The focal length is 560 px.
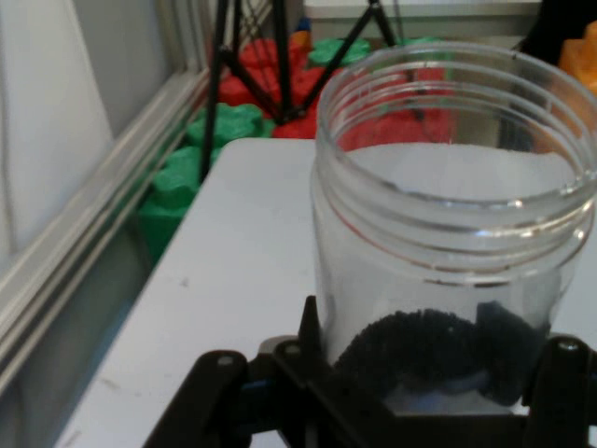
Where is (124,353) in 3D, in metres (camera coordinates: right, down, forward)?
(-0.159, 0.118, 0.519)

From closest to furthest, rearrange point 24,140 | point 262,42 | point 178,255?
1. point 178,255
2. point 24,140
3. point 262,42

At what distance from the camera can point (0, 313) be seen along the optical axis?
0.593 metres

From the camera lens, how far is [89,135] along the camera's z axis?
2.693 ft

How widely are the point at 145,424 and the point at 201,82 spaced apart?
0.723m

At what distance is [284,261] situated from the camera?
1.978 feet

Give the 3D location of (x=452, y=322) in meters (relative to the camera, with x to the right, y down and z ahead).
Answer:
(0.033, 0.021, 0.123)

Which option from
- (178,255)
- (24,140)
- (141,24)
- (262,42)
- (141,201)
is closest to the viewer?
(178,255)

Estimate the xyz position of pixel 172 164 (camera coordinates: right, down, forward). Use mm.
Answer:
(-195, -92, 872)

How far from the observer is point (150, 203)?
855 millimetres

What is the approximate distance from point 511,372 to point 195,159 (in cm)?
78.9

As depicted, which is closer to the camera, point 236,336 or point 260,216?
point 236,336

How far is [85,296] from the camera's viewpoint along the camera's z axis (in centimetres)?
84.3

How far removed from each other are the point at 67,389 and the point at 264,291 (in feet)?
1.397

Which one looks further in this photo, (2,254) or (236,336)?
(2,254)

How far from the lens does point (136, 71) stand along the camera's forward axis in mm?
942

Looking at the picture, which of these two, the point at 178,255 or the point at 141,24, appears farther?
the point at 141,24

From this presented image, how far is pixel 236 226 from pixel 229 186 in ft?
0.277

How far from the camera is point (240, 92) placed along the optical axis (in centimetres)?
105.0

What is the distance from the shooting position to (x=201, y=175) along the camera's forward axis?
82.1 centimetres

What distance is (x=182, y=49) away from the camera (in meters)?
1.055

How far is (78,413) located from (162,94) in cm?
63.7

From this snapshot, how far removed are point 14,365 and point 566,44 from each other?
2.719 ft
